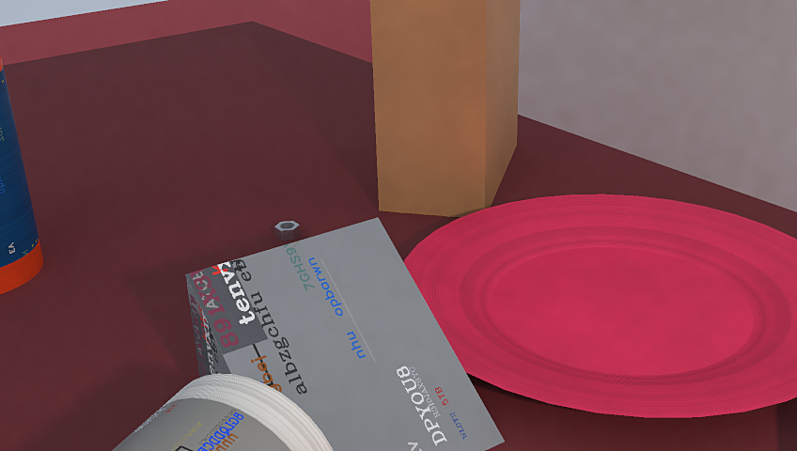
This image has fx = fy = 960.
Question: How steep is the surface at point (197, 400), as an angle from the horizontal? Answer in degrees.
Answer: 11

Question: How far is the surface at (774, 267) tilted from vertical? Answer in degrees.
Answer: 77

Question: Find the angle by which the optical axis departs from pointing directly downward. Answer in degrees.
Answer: 65

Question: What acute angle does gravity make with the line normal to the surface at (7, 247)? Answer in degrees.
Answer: 90

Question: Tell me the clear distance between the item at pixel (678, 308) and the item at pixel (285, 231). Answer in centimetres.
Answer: 8.5

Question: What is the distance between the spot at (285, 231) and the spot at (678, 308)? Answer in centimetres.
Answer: 22.7

